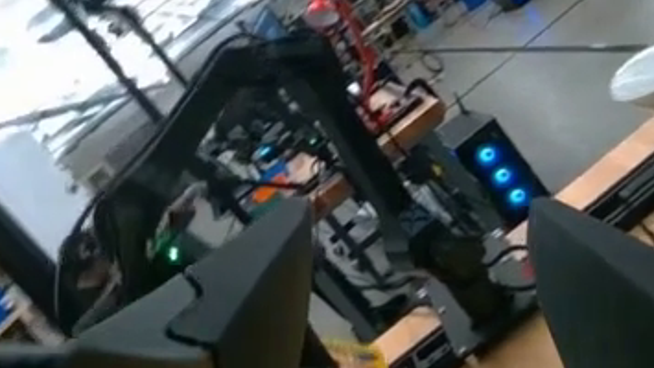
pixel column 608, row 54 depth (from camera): 330 centimeters
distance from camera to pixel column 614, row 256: 8 centimeters
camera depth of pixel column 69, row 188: 443 centimeters
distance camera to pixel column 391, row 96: 223 centimeters
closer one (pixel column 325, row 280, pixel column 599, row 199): Pixel column 599, row 199
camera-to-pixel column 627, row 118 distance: 263 centimeters
